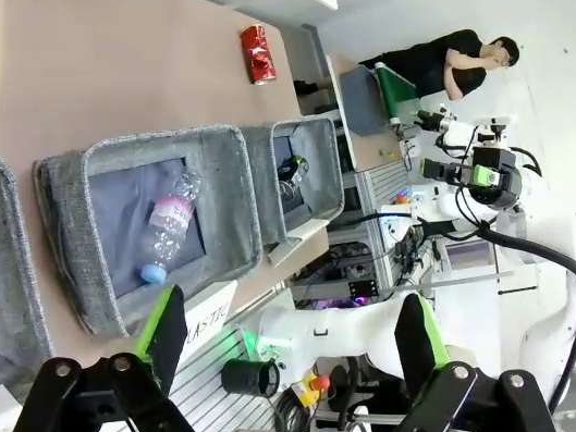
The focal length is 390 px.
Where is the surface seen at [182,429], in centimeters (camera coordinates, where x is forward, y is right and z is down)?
(7.8, -2.3, 4.8)

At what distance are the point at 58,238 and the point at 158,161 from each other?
0.675 feet

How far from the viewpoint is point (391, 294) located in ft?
6.38

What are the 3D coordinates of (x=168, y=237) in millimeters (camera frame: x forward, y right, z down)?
(506, -158, 29)

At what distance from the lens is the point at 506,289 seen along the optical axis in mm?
2912

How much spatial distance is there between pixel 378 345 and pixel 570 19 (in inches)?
120.84

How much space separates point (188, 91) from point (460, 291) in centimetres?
154.6

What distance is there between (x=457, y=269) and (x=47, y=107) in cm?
245.6

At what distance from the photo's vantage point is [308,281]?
2247 mm

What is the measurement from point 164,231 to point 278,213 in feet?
0.72

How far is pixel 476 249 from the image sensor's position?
2305 mm

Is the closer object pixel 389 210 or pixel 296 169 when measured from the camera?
pixel 296 169

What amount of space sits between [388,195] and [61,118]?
1.88 metres

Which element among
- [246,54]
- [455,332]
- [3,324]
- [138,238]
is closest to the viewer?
[3,324]

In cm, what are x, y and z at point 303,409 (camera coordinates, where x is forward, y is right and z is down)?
(101.0, 4.7, 53.9)

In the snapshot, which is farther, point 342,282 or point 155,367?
point 342,282

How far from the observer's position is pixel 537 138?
2627 mm

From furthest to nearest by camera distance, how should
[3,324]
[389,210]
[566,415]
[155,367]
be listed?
1. [566,415]
2. [389,210]
3. [3,324]
4. [155,367]

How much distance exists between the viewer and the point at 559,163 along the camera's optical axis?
256.9 centimetres

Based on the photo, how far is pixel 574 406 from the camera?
7.860 feet

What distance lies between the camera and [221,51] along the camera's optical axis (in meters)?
0.74

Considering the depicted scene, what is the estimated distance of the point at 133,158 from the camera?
50.2 cm
